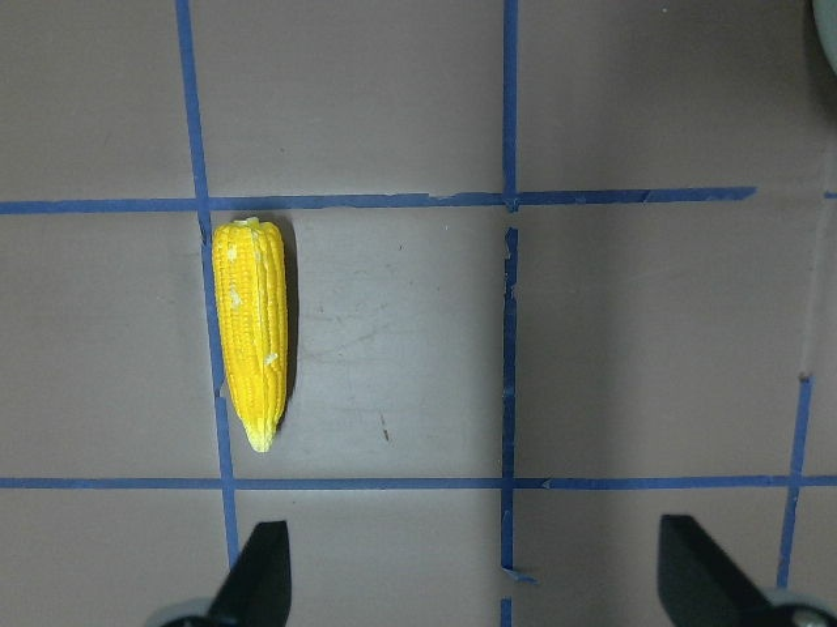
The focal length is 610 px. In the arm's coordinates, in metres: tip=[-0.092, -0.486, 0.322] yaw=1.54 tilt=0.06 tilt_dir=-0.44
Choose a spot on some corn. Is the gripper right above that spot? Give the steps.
Corn: pixel (249, 255)
Where the gripper would land: (450, 317)
Error right in the picture ≈ -0.143 m
Error up in the picture ≈ 0.057 m
Picture right, in the arm's axes = (cos(yaw), sin(yaw)) = (cos(1.54), sin(1.54)) = (0.031, 1.000)
Picture up, in the arm's axes = (-sin(yaw), cos(yaw)) = (-1.000, 0.031)
Move = error right · picture right + error up · picture up = -0.143 · (0.031, 1.000) + 0.057 · (-1.000, 0.031) = (-0.061, -0.141) m
New position = tip + move = (-0.092, -0.486) + (-0.061, -0.141) = (-0.153, -0.627) m
Length of the move = √((-0.061)² + (-0.141)²) = 0.154 m
Lined up (within 0.02 m)? 0.154 ≥ 0.02, so no
